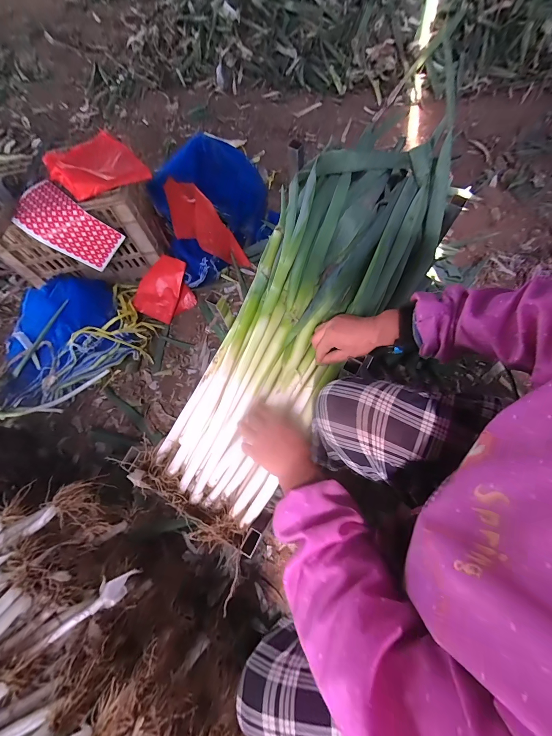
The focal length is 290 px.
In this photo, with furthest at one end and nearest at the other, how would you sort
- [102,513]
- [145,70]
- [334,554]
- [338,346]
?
1. [145,70]
2. [102,513]
3. [338,346]
4. [334,554]

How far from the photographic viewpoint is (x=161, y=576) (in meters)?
0.676

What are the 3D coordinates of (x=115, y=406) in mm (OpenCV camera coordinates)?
(-514, 124, 927)

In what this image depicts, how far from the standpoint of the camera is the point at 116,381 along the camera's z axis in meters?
0.961

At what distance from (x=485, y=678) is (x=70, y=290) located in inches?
46.83

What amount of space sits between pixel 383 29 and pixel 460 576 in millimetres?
2314

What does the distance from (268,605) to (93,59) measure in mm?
2847

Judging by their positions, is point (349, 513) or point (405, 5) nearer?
point (349, 513)

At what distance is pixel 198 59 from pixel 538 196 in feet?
6.063

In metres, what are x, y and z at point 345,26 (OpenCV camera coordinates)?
(0.357, -1.764, 1.496)

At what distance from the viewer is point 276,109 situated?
4.900ft

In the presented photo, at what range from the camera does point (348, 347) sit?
0.476m

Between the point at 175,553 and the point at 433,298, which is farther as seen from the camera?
the point at 175,553

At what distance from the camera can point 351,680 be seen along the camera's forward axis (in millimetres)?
219

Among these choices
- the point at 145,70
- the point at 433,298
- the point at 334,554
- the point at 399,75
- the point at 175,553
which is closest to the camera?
the point at 334,554

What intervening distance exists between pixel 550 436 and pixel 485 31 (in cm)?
218.0

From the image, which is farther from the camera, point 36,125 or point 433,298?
point 36,125

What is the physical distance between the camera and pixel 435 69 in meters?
1.406

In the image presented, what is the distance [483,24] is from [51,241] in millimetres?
2162

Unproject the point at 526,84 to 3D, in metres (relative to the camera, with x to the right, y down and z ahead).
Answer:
(1.196, -1.355, 1.382)

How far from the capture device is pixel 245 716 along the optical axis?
0.336 metres

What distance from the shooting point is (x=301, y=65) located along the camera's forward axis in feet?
4.983

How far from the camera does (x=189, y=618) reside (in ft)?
1.930
